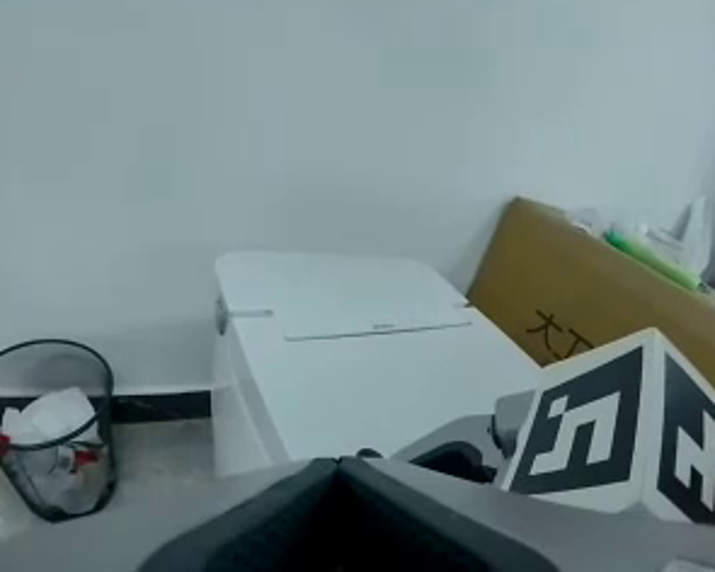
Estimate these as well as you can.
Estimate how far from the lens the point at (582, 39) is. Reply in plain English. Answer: The point at (582, 39) is at a depth of 27.9 inches.
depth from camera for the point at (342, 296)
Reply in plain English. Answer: The estimated depth of the point at (342, 296) from the camera is 18.9 inches.
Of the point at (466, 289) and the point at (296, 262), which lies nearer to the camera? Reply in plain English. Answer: In the depth comparison of the point at (466, 289) and the point at (296, 262), the closer one is the point at (296, 262).
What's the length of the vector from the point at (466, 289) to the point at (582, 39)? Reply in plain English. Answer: From the point at (466, 289) to the point at (582, 39) it is 28.0 inches.
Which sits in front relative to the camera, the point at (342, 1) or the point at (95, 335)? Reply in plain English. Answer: Of the point at (95, 335) and the point at (342, 1), the one nearer the lens is the point at (342, 1).
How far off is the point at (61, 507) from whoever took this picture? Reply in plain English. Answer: The estimated depth of the point at (61, 507) from the camera is 18.3 inches.
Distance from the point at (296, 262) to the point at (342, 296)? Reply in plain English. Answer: As the crow flies, the point at (342, 296) to the point at (296, 262) is 3.6 inches.
